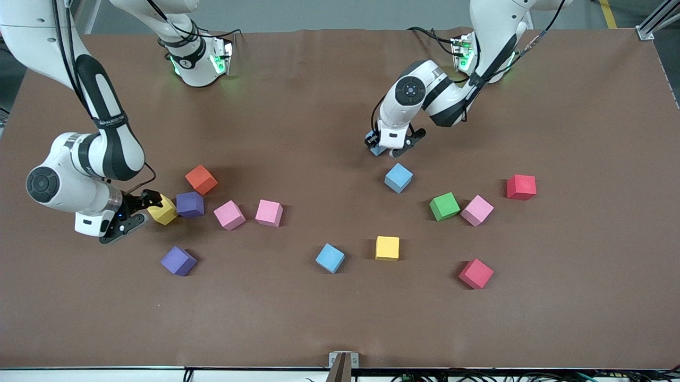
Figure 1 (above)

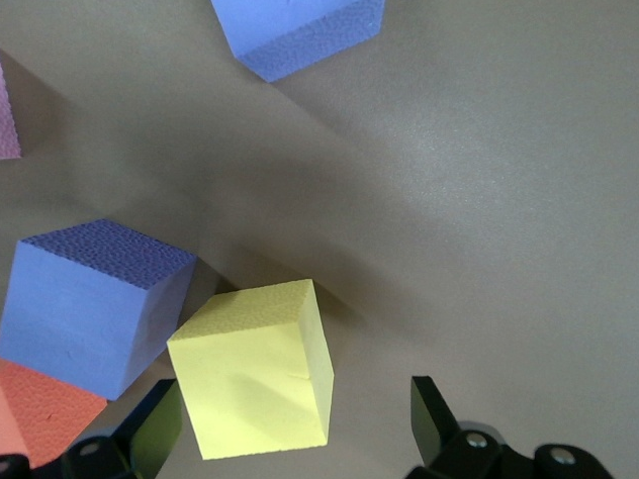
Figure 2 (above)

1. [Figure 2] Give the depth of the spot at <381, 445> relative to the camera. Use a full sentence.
The estimated depth of the spot at <381, 445> from the camera is 238 mm.
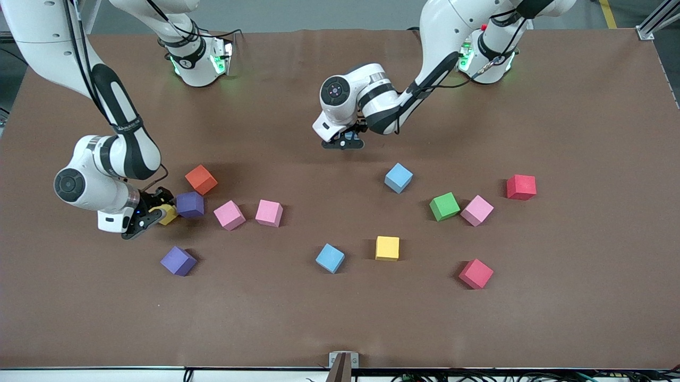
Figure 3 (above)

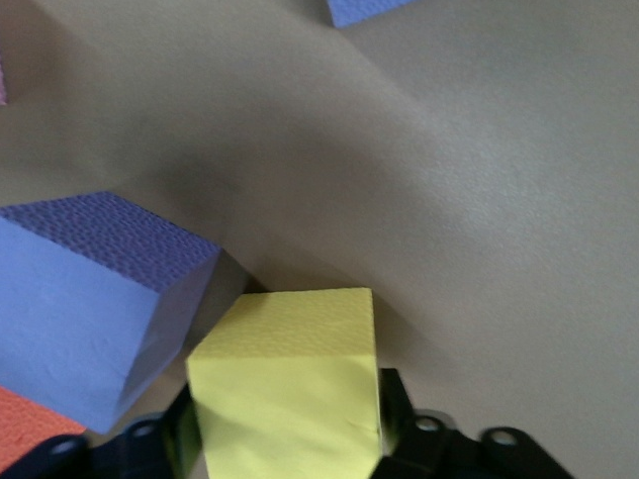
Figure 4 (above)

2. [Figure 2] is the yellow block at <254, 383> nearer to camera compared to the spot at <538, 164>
yes
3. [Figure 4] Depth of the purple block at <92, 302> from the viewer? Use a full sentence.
The z-distance from the camera to the purple block at <92, 302> is 123 mm.
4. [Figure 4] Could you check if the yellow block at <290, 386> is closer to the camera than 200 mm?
yes
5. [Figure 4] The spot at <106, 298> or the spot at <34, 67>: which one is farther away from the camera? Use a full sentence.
Between the spot at <106, 298> and the spot at <34, 67>, the greater distance from the camera belongs to the spot at <34, 67>.
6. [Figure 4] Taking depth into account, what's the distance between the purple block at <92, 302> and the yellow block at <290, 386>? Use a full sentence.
The direct distance between the purple block at <92, 302> and the yellow block at <290, 386> works out to 68 mm.
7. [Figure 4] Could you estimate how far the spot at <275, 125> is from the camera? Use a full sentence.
The range from the camera to the spot at <275, 125> is 162 mm.
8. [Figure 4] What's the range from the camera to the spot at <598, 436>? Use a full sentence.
Seen from the camera, the spot at <598, 436> lies at a depth of 177 mm.
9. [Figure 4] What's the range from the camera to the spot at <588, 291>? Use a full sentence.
The spot at <588, 291> sits 163 mm from the camera.
